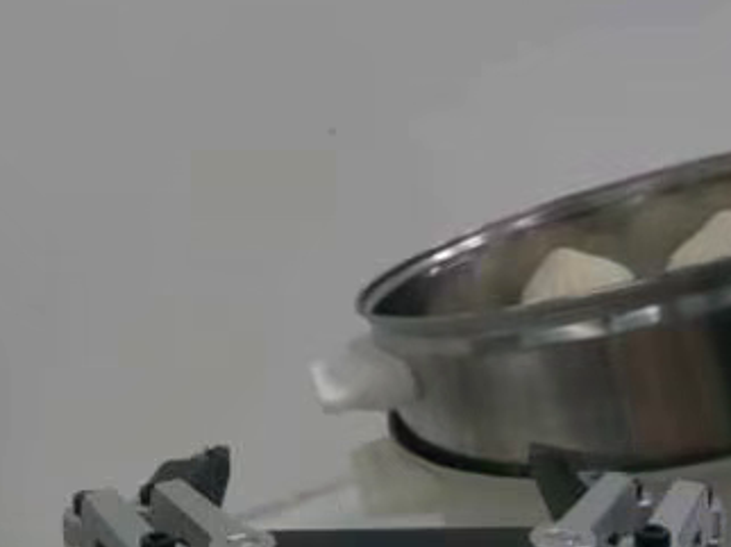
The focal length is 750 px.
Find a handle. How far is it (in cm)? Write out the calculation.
Location: (364, 380)
Edge pixels: (321, 401), (401, 361)
Apparent size = √((401 - 321)² + (401 - 361)²) = 89 px
Actual size ≈ 4.3 cm
Depth = focal length × actual size / apparent size = 750 × 4.3 / 89 = 36.2 cm
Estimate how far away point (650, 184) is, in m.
0.51
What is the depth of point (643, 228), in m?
0.51
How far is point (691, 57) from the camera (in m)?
0.70
